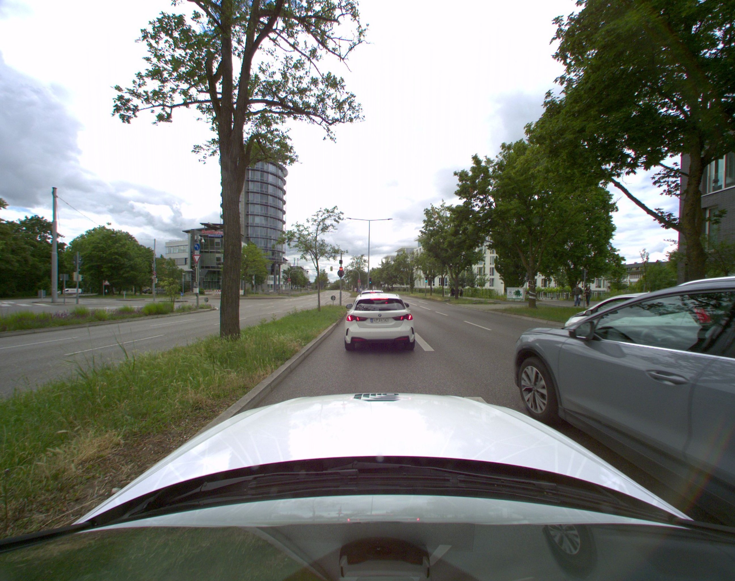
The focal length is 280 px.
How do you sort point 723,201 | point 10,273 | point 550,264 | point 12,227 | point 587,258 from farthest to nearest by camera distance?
point 12,227
point 10,273
point 587,258
point 550,264
point 723,201

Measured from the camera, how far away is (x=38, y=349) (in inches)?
308

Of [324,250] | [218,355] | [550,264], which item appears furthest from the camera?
[550,264]

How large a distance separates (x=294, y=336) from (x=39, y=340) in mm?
9711

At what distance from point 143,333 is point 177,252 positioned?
82.7 meters

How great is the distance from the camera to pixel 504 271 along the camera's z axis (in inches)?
1280

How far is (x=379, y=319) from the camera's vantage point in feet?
22.0

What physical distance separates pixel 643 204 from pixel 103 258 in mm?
68620

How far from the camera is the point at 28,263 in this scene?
150ft

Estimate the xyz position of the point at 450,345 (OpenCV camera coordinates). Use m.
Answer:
(2.12, 1.51, 7.50)

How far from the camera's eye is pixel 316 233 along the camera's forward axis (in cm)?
1592

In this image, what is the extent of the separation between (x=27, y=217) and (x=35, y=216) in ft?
4.11

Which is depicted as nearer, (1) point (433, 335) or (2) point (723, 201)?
(1) point (433, 335)

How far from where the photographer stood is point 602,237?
27.7m

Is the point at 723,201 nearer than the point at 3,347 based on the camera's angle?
No

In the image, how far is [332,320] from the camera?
39.4 ft

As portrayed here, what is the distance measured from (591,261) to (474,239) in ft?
62.7

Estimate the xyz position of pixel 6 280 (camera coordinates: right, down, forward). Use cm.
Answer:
(-6428, -147, 4835)

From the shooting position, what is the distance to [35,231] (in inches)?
2295

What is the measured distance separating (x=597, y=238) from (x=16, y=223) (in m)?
90.2

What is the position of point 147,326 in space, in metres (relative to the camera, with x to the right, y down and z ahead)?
(-10.49, 1.75, 12.83)

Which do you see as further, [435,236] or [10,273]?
[10,273]

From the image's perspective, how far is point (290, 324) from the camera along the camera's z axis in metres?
10.0
